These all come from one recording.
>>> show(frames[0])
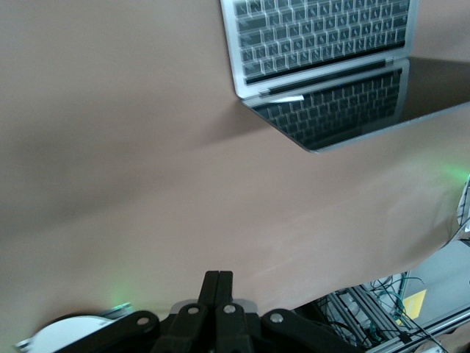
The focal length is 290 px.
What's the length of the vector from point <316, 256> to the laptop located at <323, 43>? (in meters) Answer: roughly 0.449 metres
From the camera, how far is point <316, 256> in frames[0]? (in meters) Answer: Close to 0.655 metres.
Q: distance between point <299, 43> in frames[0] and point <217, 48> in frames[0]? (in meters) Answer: My estimate is 0.120 metres.
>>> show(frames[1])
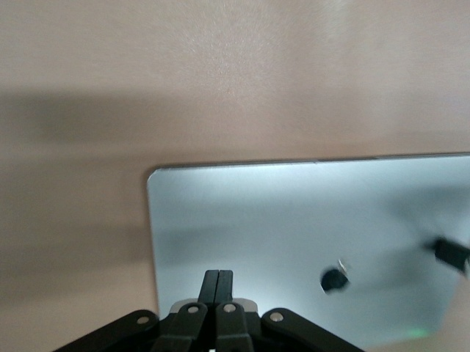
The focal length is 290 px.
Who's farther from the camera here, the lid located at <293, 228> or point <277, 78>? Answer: Probably the lid located at <293, 228>.
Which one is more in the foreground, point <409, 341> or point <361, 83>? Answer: Point <361, 83> is closer to the camera.
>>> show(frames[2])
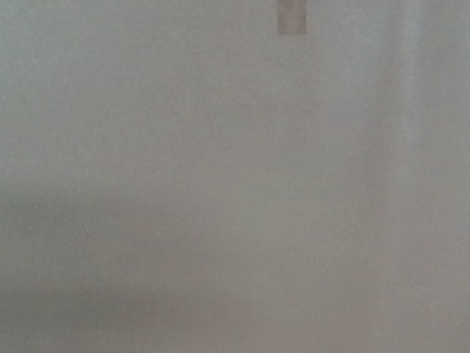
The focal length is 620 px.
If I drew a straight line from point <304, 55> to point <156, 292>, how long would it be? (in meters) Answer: About 0.240 metres, straight-line.
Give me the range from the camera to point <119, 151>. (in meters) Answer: Depth: 0.537 metres.
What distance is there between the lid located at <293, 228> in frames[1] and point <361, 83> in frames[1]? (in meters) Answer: roughly 0.123 metres
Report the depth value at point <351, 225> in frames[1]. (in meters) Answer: Its depth is about 0.251 metres.
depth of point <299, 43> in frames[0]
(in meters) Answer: That's 0.403 metres.
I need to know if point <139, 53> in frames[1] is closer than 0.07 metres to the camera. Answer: no
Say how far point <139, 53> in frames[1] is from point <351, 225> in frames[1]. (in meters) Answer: Close to 0.214 metres.
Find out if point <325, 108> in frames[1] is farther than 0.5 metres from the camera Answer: no
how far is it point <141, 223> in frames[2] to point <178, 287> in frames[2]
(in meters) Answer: About 0.065 metres.
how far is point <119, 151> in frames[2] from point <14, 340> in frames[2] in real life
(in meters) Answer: They're about 0.200 metres apart.
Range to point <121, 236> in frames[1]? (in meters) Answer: 0.205 metres.
